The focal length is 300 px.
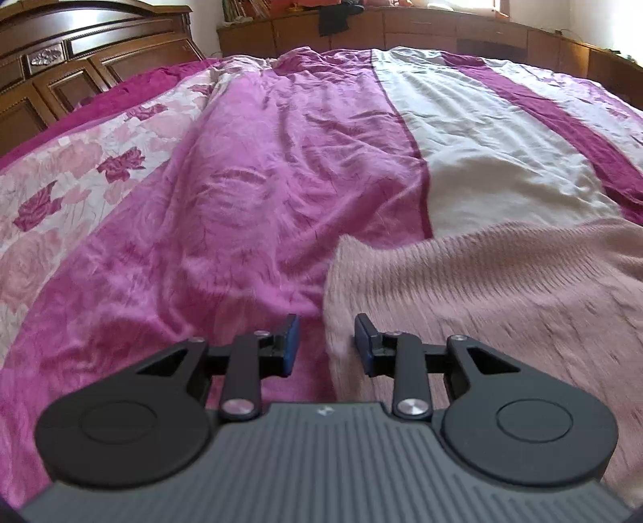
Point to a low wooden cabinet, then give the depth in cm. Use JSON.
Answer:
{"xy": [422, 28], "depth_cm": 160.1}

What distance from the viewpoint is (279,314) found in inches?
7.49

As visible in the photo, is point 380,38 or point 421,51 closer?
point 421,51

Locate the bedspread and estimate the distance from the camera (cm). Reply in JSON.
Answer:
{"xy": [261, 181], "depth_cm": 31.0}

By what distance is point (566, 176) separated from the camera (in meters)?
0.302

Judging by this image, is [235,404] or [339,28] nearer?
[235,404]

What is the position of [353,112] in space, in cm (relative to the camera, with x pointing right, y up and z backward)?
(4.8, 23.6, -48.1)

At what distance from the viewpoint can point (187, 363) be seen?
7.6 cm

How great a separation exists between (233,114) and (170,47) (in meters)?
1.109

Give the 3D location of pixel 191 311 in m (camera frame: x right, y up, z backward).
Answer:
(-0.100, -0.047, -0.204)

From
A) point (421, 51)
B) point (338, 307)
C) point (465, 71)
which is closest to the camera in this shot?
point (338, 307)

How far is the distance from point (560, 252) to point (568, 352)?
0.116 meters

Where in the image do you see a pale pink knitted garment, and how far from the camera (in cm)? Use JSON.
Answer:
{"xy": [482, 281], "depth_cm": 21.0}

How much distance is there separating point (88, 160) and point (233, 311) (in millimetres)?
435

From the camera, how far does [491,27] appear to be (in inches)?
58.89

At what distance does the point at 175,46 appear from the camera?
3.553 ft

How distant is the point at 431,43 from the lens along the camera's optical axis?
5.430 ft

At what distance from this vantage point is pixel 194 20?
1.372 metres

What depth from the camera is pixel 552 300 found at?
18.0cm

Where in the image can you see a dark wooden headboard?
[72,64]

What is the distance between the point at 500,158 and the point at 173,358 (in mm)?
369
